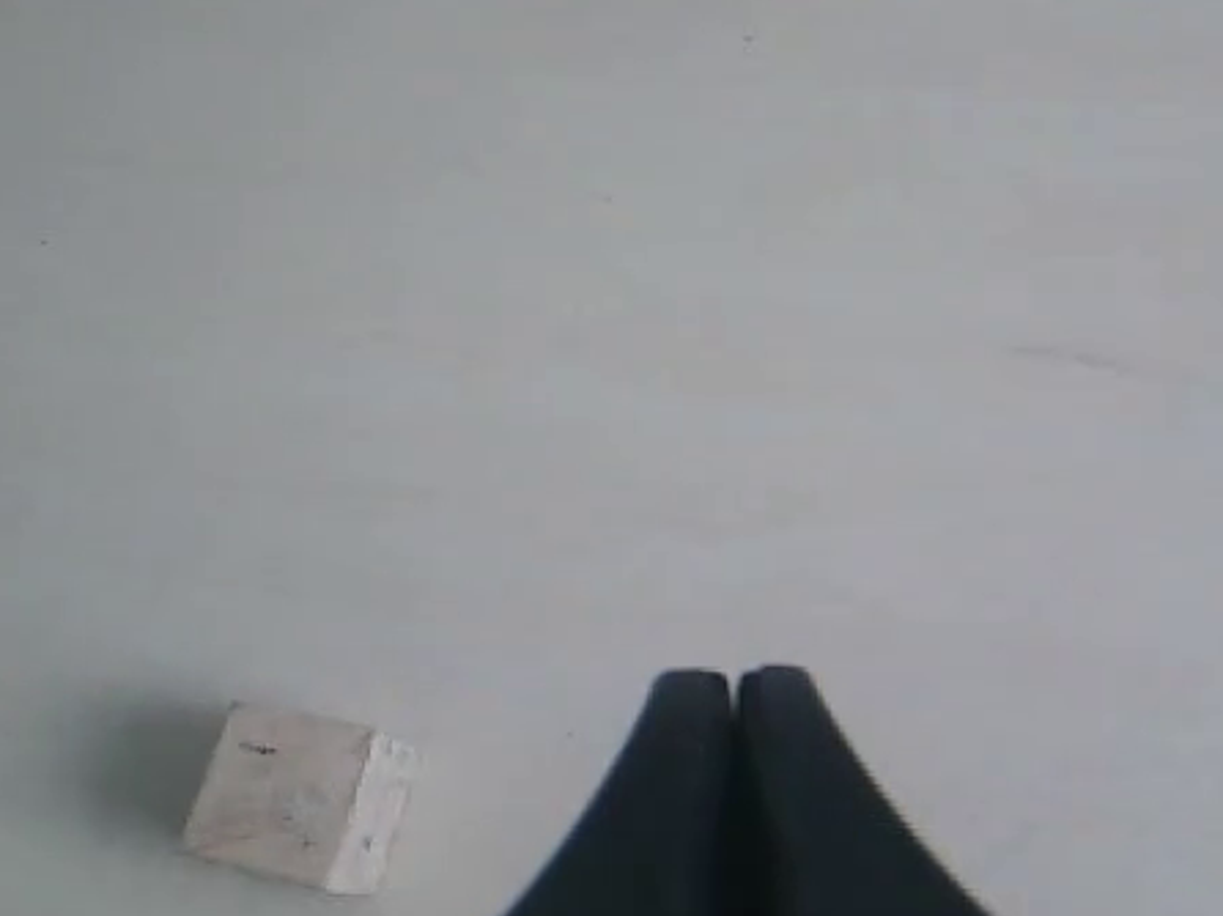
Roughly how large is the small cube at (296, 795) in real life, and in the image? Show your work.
Physical span ≈ 5.1 cm
Opposite edges: (208, 770), (398, 824)
Span in the image = √((398 − 208)² + (824 − 770)²) = 198 px
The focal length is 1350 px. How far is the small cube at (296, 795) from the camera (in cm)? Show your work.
Distance = focal length × physical span / span in the image = 1350 × 5.1 / 198 = 34.8 cm
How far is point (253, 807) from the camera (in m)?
0.336
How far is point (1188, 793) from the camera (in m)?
0.350
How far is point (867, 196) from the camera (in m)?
0.427
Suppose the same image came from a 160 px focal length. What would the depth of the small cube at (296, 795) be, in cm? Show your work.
Distance = focal length × physical span / span in the image = 160 × 5.1 / 198 = 4.1 cm
